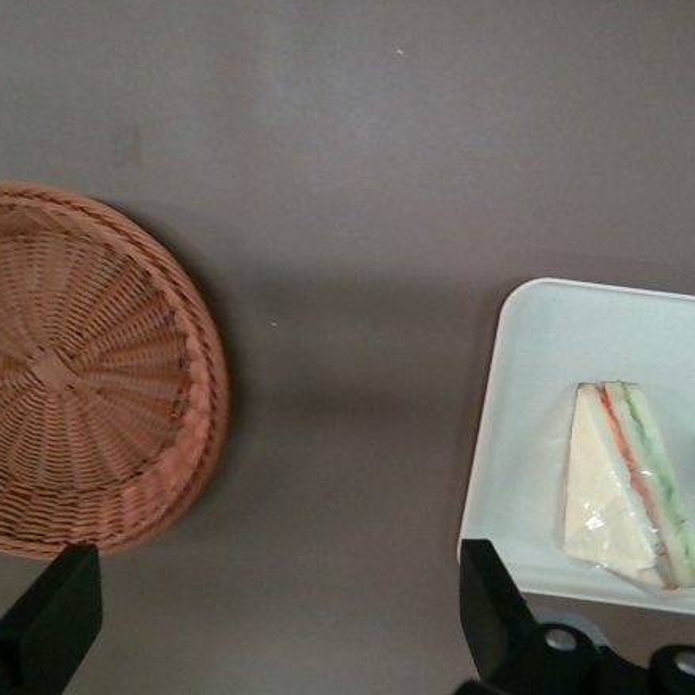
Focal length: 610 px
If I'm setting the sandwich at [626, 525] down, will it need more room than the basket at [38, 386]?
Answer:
No
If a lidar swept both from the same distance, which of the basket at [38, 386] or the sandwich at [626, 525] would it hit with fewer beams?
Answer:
The sandwich
